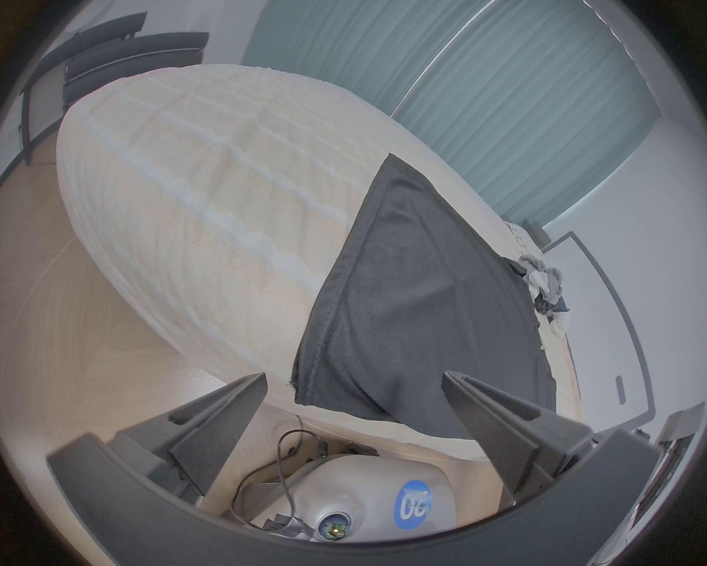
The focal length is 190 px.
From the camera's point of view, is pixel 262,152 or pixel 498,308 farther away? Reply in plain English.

Between pixel 498,308 and pixel 262,152, the object deeper in the scene is pixel 498,308.

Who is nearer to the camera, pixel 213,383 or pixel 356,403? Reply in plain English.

Depth-wise, of pixel 213,383 and pixel 356,403, the nearer is pixel 356,403.

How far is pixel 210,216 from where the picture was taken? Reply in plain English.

By my estimate, pixel 210,216 is 11.1 cm from the camera.

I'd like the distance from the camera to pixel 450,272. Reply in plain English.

From the lens, pixel 450,272 is about 23.7 cm away.

